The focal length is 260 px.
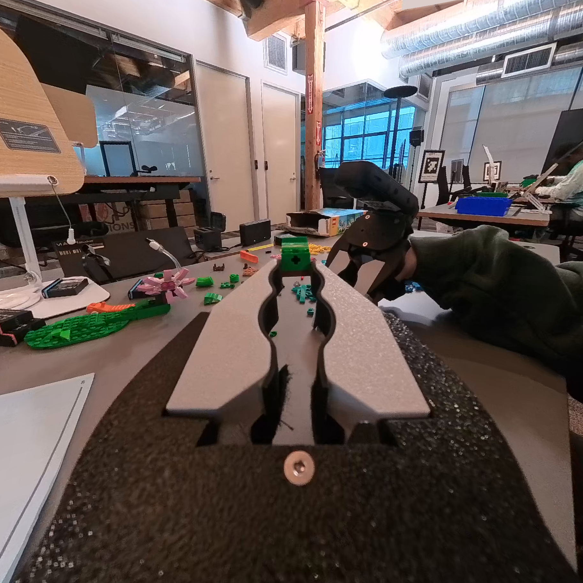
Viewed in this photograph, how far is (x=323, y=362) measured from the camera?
3.00 inches

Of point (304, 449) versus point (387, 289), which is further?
point (387, 289)

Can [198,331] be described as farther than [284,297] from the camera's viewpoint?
No

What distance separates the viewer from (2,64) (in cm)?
36.2

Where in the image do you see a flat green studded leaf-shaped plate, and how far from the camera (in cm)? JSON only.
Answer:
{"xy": [79, 327], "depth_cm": 29.8}

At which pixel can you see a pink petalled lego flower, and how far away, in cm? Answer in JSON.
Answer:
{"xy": [167, 285], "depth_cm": 31.9}

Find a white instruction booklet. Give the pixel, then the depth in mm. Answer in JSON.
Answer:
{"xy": [32, 447], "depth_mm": 175}

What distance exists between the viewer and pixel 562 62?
13.296 ft

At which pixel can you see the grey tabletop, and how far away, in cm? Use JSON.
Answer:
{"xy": [146, 339], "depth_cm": 29.3}

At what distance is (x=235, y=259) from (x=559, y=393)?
0.54 meters

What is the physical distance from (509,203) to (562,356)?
1.94 m

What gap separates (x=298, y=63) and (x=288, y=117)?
835 millimetres

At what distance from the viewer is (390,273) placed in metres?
0.27

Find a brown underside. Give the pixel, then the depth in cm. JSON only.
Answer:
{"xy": [295, 273], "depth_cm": 14.4}

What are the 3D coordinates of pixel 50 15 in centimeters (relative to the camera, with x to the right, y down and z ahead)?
(-240.2, -276.1, 258.2)

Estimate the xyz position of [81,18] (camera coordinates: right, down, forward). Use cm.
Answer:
(-216.9, -283.3, 267.1)

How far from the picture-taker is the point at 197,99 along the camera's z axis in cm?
361.1

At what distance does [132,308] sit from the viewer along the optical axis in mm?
331

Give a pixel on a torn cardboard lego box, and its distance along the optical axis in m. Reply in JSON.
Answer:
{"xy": [325, 221], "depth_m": 0.796}

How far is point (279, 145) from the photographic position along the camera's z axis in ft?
16.17

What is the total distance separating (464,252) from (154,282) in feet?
1.18

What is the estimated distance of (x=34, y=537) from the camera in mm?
132

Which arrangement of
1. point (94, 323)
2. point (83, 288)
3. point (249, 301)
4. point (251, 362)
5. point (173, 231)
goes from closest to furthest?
point (251, 362)
point (249, 301)
point (94, 323)
point (83, 288)
point (173, 231)
